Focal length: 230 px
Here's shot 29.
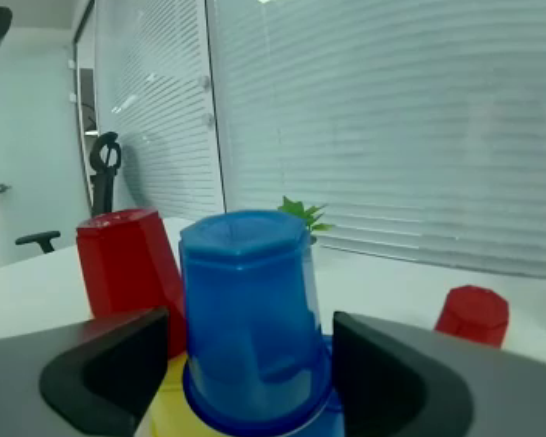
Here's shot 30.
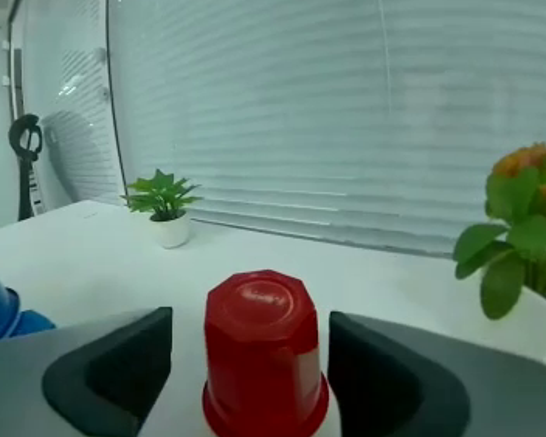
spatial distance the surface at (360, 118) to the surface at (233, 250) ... 0.22 metres
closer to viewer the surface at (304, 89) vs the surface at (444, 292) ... the surface at (444, 292)
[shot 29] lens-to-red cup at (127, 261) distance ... 0.12 metres
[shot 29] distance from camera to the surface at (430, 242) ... 0.34 metres
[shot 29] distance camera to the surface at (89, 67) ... 1.59 metres
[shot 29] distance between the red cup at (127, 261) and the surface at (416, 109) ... 0.39 metres
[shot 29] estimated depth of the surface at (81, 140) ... 1.67 metres
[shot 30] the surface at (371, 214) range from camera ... 0.29 metres
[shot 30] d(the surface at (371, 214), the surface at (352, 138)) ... 0.10 metres
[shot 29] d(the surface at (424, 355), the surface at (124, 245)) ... 0.14 metres
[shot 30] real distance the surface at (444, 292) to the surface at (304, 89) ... 0.27 metres
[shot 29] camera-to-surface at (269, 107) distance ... 0.45 metres
